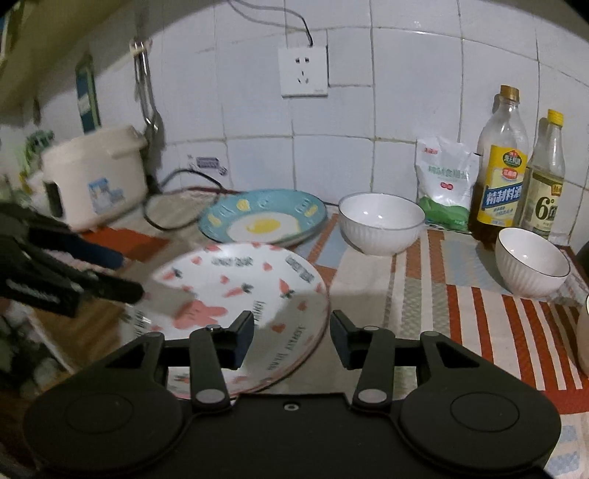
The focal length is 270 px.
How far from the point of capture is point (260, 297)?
279 millimetres

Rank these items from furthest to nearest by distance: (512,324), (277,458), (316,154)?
1. (316,154)
2. (512,324)
3. (277,458)

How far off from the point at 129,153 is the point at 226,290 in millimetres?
455

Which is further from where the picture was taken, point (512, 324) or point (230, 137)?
point (230, 137)

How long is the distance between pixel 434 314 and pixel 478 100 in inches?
13.95

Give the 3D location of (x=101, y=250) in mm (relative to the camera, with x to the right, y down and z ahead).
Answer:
(-170, -5, 203)

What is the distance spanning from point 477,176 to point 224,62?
511 mm

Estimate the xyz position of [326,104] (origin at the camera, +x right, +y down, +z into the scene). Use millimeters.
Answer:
(61, -264, 424)

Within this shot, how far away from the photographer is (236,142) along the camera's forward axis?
526mm

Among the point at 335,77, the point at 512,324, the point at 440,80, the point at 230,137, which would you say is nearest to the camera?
the point at 512,324

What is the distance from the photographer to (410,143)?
40.9 cm

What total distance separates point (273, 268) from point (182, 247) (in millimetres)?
193

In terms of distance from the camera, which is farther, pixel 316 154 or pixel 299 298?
pixel 316 154

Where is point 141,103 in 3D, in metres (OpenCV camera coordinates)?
(-0.373, -0.378, 0.530)

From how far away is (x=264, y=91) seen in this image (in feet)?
1.47

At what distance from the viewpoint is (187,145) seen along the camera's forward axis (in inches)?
22.46

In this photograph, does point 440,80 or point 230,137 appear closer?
point 440,80

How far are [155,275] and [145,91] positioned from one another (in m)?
0.53

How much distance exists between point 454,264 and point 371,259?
12.0 centimetres

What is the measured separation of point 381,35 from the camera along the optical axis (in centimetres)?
32.0

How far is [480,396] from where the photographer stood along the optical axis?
4.8 centimetres

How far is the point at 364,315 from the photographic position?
270mm

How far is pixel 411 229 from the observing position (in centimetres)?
30.1
